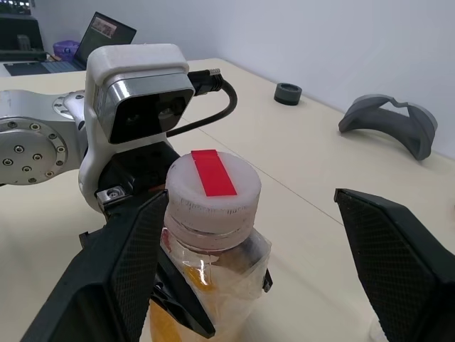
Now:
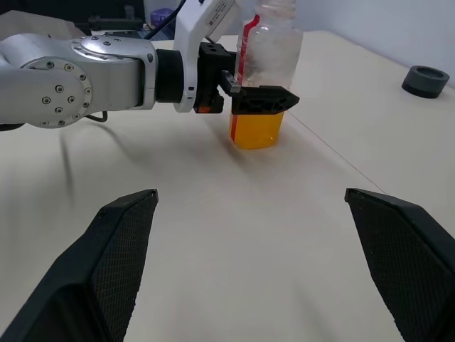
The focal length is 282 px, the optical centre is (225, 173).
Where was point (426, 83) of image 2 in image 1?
[288, 95]
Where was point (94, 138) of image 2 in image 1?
hidden
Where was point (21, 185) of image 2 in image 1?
out of view
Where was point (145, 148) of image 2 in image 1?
hidden
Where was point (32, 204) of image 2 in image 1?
out of view
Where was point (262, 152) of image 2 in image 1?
hidden
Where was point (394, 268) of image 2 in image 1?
on the gripper
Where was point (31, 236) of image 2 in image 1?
out of view
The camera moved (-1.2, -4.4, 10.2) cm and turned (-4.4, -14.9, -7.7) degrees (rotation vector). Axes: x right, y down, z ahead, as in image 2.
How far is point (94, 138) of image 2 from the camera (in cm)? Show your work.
Match in image 1: hidden, so can't triangulate
Estimated depth: about 33.5 cm
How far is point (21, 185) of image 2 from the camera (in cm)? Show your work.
Match in image 1: out of view, so can't triangulate
Estimated depth: about 27.3 cm
